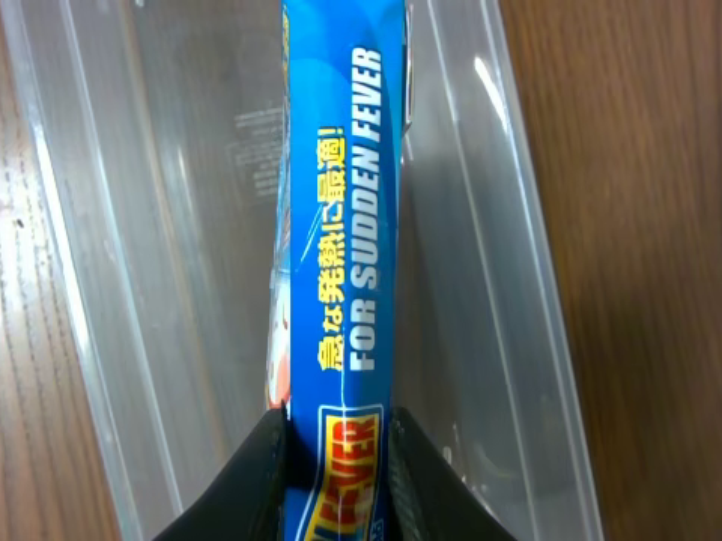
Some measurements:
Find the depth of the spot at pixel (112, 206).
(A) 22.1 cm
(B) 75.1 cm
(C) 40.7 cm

(A)

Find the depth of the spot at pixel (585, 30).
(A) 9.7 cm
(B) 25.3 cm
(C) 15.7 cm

(B)

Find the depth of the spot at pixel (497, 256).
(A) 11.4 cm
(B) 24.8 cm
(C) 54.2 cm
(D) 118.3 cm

(B)

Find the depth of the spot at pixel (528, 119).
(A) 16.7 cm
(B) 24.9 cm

(B)

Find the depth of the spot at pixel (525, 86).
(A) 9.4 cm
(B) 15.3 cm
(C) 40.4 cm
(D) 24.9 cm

(D)

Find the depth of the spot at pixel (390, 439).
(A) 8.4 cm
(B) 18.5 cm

(A)

